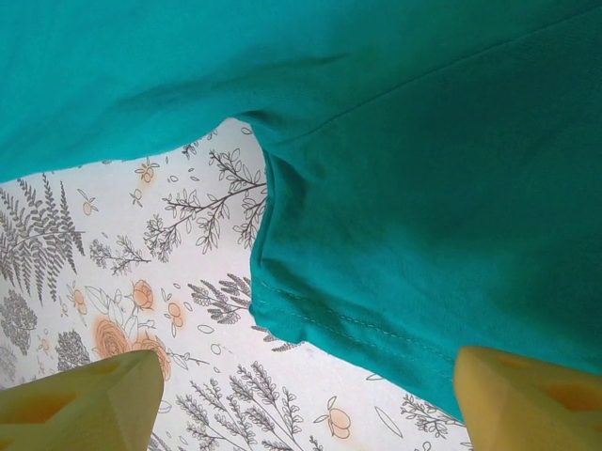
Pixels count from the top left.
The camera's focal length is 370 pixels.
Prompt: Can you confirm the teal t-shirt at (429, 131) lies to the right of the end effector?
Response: yes

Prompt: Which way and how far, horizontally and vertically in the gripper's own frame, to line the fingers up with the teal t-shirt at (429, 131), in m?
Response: 0.037 m right, then 0.051 m up

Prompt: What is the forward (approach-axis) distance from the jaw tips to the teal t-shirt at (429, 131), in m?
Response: around 0.043 m

